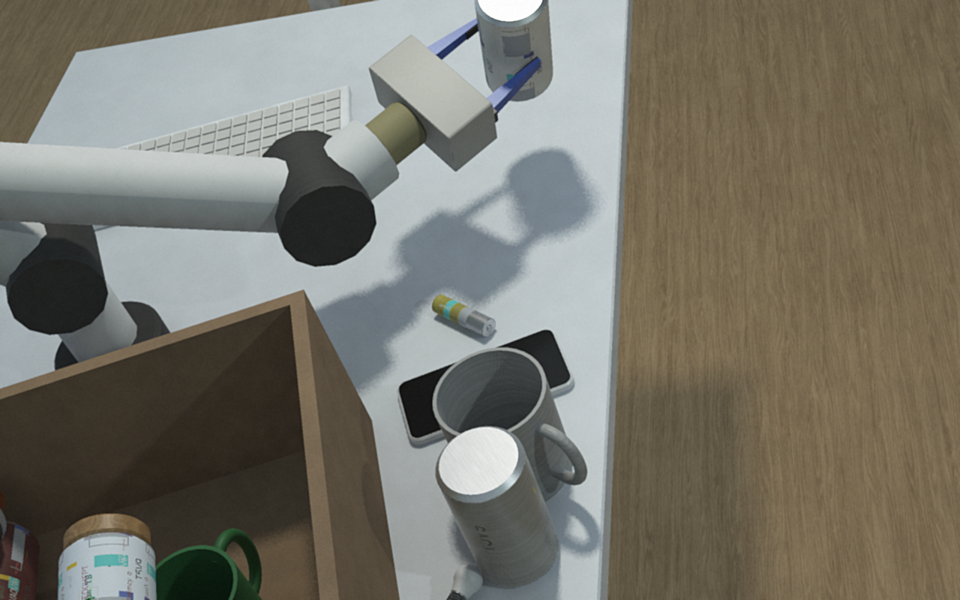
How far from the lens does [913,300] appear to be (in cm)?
223.5

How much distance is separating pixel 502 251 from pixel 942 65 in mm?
1769

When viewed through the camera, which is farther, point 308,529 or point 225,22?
point 225,22

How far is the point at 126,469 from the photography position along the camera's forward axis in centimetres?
107.8

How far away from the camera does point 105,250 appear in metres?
1.383

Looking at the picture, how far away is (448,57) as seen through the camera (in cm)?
146.7

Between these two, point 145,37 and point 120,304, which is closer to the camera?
point 120,304

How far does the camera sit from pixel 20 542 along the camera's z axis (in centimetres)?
104.4

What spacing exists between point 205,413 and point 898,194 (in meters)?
1.742

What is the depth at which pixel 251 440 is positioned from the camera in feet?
3.548

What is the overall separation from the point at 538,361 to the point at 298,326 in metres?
0.234

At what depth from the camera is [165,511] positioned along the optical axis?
1.096m

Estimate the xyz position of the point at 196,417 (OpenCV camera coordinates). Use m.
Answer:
(-0.237, 0.098, 1.050)

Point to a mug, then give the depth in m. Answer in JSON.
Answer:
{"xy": [504, 403], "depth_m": 1.042}

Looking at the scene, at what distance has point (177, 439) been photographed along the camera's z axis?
1.064 meters

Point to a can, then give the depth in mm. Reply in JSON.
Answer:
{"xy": [515, 43], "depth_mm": 1128}

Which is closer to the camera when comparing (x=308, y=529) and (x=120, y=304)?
(x=308, y=529)

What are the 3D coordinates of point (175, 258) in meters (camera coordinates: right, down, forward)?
(-0.324, -0.044, 1.341)

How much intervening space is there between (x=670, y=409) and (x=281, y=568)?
128.9 centimetres
